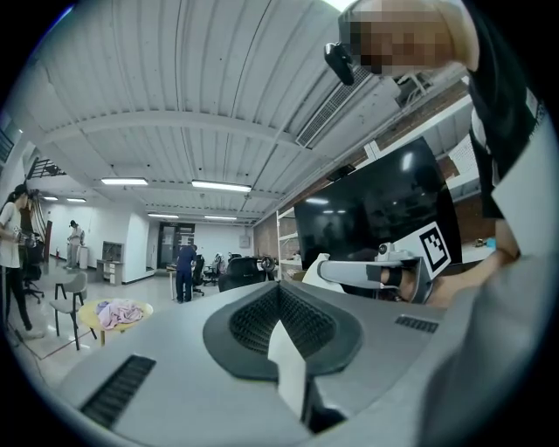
how far away is the point at (249, 172) from the large dark screen at (376, 209)
Roughly is fine.
9 ft
farther from camera: the point at (197, 202) or the large dark screen at (376, 209)?
The point at (197, 202)
Estimate the camera's range to the point at (217, 143). Roughly is fine.
6 ft
The point at (197, 202) to the point at (248, 219), how far? Roughly is fine.
7 ft
Report the point-to-point distance between the point at (195, 161) and the point at (330, 231). Roughly is fine.
9 ft
Could you estimate how far the point at (248, 219) is from the camera? Roughly is fine.
17 ft
How far would I have to move to get from the point at (217, 143) to the point at (308, 155) in a straight line? Roughly is fine.
6 ft
Seen from the camera, which is farther off, the point at (330, 231) or the point at (195, 161)?
The point at (195, 161)
